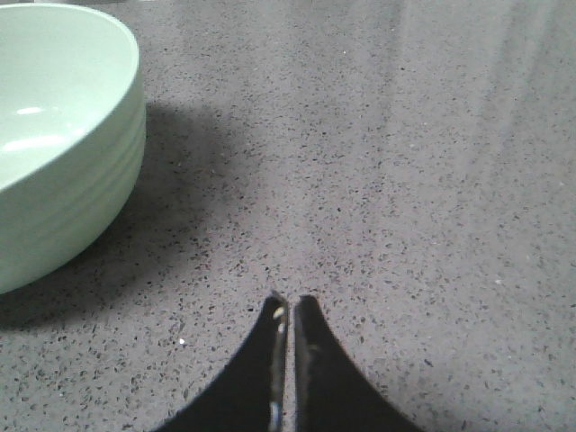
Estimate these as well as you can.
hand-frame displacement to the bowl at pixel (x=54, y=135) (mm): 164 left, 8 up, 213 forward
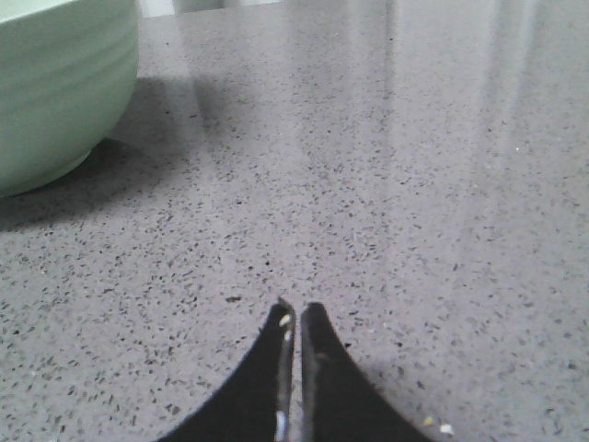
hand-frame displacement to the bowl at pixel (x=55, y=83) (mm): 108 left, 53 up, 114 forward
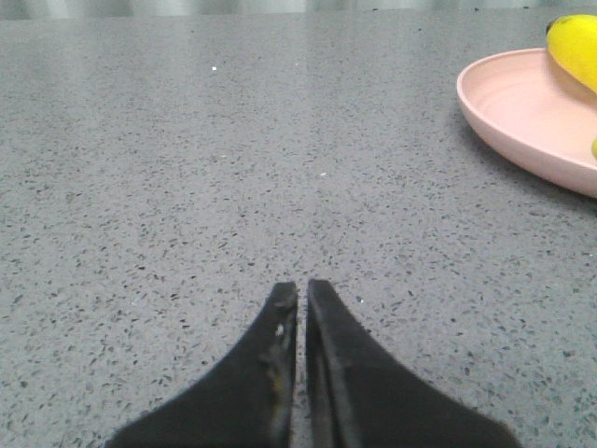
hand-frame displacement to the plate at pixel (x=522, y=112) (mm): 157 right, 20 up, 222 forward
